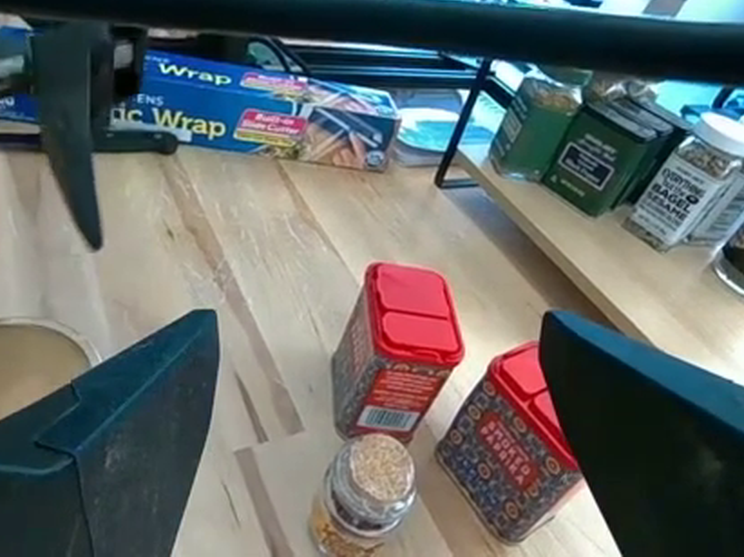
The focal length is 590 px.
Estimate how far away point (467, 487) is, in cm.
31.6
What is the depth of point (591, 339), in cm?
8.9
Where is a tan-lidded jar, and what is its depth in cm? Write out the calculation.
Position in the image: (362, 501)
Edges: (324, 481), (405, 517)
Size in pixels = √((405 - 324)² + (517 - 481)²) = 89 px
Physical size ≈ 3.9 cm
Distance from the camera = focal length · physical size / size in pixels = 590 · 3.9 / 89 = 25.9 cm
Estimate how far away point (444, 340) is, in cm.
29.1
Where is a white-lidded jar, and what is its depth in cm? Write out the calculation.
Position in the image: (692, 178)
Edges: (666, 160), (713, 197)
Size in pixels = √((713 - 666)² + (197 - 160)²) = 60 px
Physical size ≈ 4.3 cm
Distance from the camera = focal length · physical size / size in pixels = 590 · 4.3 / 60 = 42.3 cm
